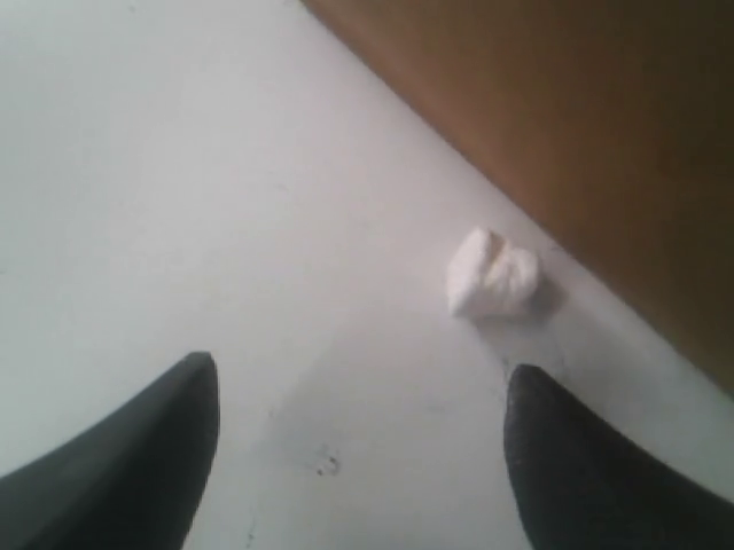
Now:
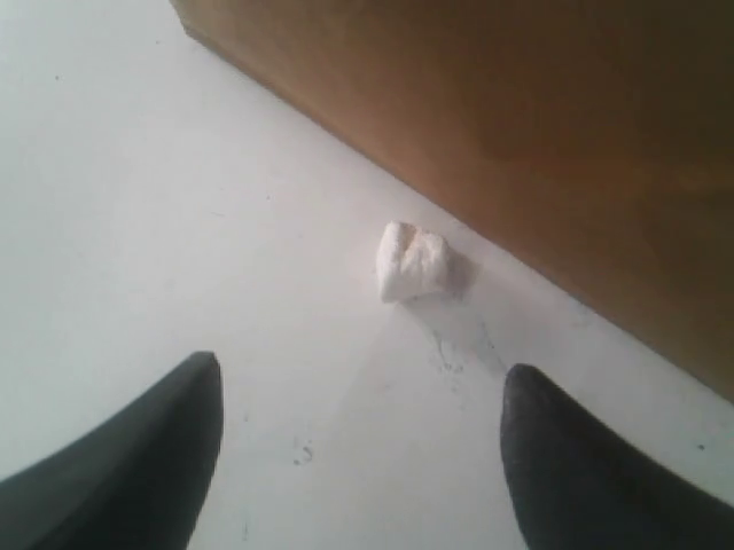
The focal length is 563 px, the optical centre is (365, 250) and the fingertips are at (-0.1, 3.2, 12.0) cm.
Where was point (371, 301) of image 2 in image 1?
[436, 313]
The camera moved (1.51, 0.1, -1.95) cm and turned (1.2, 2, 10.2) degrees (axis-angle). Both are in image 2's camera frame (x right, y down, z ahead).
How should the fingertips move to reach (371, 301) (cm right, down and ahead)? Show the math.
Same point in image 1: (436, 313)
Lens distortion: small
Corrected for the turn = (436, 313) rotated by (-1.2, -2, -10.2) degrees = (427, 313)
Disparity in x = 427 - 371 = 56 px
Pixels from centre = 427 - 365 = 62 px
Depth = (focal length · move right - pixels from centre · move ahead) / disparity = (563 · 1.51 - 62 · (-1.95)) / 56 = (850.13 - (-120.9)) / 56 = 971.03 / 56 = 17.3 cm
Right of the camera = (x - centre x) · depth / focal length = (371 - 365) · 17.3 / 563 = 0.2 cm
Down from the camera = (y - centre y) · depth / focal length = (301 - 250) · 17.3 / 563 = 1.6 cm
From the fingertips = (right, down, depth) - fingertips = (0.2, 1.6, 17.3) - (-0.1, 3.2, 12.0) = (0.3, -1.6, 5.3) cm
Between the fingers? no
